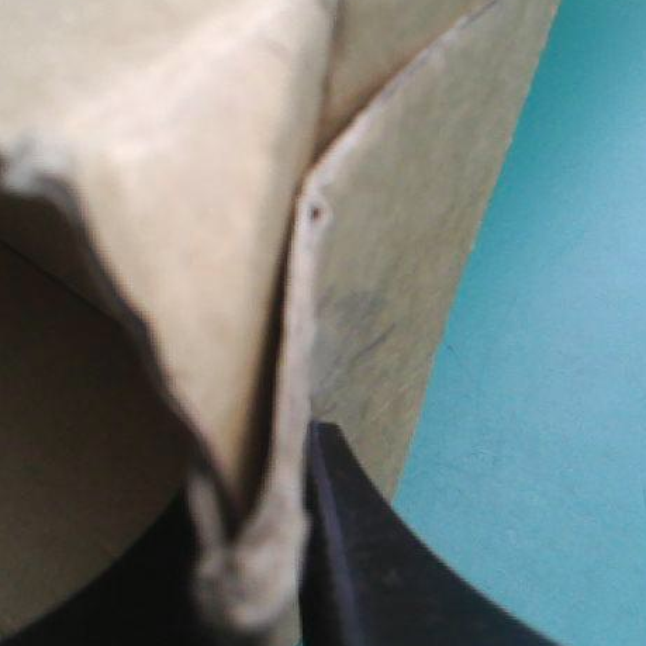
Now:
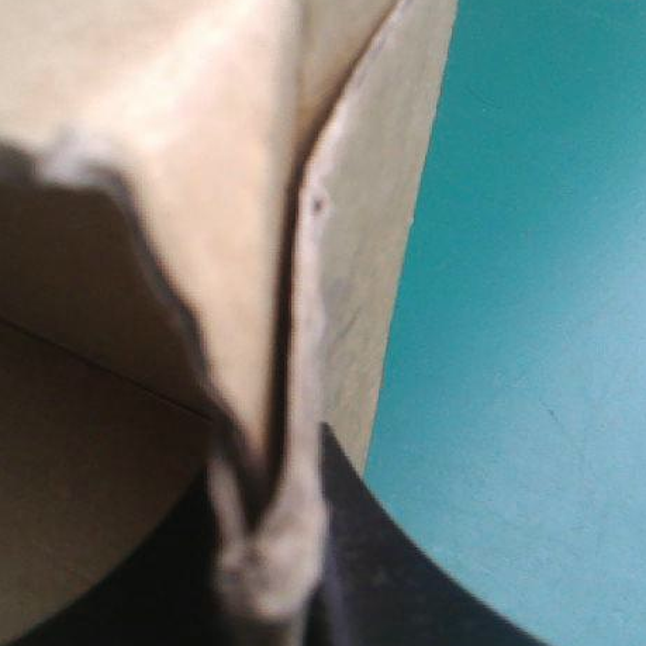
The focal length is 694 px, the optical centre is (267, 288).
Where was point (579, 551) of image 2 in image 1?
[497, 476]
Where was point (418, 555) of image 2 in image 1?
on the gripper
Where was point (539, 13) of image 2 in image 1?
out of view
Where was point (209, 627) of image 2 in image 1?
on the gripper
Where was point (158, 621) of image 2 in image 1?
on the gripper
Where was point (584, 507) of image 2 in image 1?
[502, 435]
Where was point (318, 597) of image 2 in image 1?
on the gripper
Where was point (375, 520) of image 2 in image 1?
on the gripper
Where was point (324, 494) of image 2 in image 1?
on the gripper
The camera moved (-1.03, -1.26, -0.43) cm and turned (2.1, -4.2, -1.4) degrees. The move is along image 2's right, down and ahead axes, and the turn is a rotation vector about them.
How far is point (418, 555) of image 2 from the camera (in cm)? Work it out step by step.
In image 1: it moves with the camera, so can't triangulate
Depth by eye ≈ 8.0 cm
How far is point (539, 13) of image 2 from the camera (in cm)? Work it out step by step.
In image 1: out of view, so can't triangulate
Depth by eye ≈ 47.1 cm
